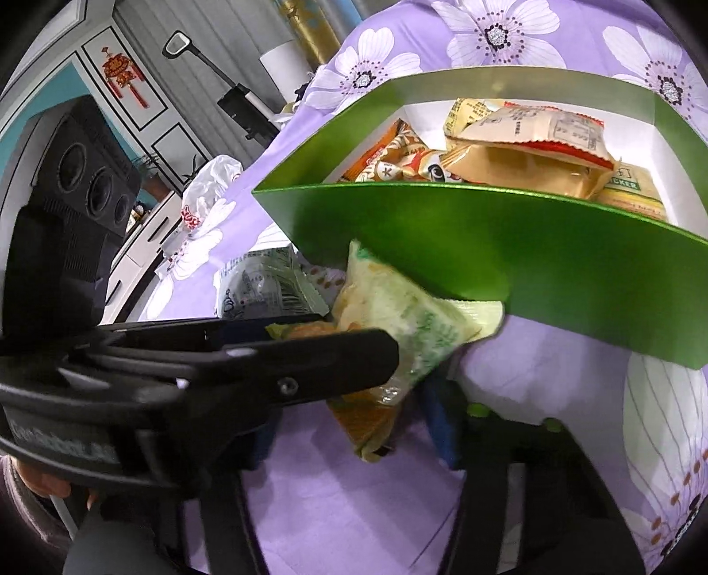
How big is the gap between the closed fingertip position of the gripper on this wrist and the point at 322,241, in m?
0.07

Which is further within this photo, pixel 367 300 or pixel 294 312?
pixel 294 312

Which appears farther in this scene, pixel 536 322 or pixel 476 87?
pixel 476 87

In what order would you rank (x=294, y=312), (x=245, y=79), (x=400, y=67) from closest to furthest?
(x=294, y=312) → (x=400, y=67) → (x=245, y=79)

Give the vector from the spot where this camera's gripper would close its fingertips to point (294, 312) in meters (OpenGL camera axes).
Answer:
(-0.037, 0.023, -0.026)

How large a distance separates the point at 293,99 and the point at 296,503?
120.1 cm

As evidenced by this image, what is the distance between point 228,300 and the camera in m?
0.15

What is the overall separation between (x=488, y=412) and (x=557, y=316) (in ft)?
0.18

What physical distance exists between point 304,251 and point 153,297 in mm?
280

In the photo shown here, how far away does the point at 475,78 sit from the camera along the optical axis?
0.559 ft

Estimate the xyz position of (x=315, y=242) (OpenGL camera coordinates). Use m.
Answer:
(-0.024, 0.028, -0.163)

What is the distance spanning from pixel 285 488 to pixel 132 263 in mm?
2105

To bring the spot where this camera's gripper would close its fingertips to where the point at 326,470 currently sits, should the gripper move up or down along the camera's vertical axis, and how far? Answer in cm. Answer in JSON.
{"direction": "down", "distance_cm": 4.6}

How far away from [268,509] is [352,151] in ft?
0.83

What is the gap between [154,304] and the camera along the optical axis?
0.948 feet

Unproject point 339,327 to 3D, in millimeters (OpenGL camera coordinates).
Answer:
(-7, -17, -117)

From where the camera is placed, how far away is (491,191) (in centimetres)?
6.7

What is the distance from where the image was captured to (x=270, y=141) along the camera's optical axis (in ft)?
3.81

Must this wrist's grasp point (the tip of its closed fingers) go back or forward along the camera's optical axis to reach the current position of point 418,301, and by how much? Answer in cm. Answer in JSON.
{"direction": "back", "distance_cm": 2.3}

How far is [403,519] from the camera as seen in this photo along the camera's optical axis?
0.08m

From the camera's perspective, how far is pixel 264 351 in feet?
0.21

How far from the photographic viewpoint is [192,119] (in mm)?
1588

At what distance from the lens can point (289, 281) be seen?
0.16 meters

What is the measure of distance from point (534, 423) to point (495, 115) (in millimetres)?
139

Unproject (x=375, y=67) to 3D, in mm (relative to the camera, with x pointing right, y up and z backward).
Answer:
(40, 448, -413)

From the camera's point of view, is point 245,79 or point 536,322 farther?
point 245,79

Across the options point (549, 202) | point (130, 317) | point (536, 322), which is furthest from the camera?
point (130, 317)
